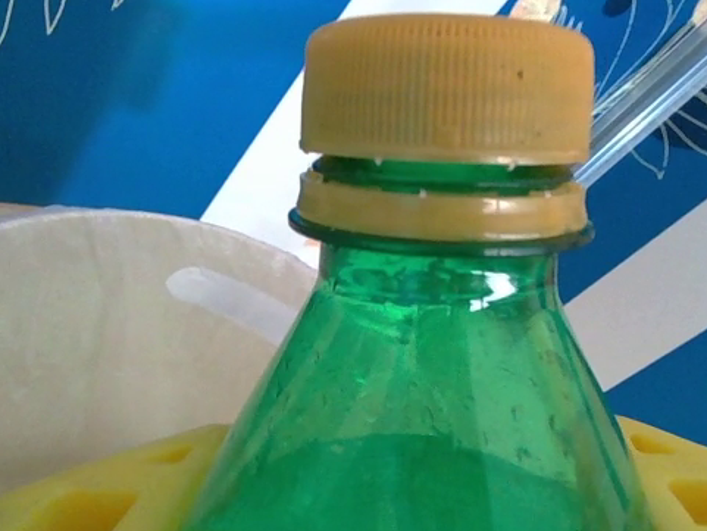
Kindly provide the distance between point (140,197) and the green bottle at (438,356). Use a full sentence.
The real-world distance between point (140,197) and the green bottle at (438,356) is approximately 450 mm.
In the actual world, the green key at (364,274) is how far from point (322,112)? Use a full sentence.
I don't see any green key in this image.
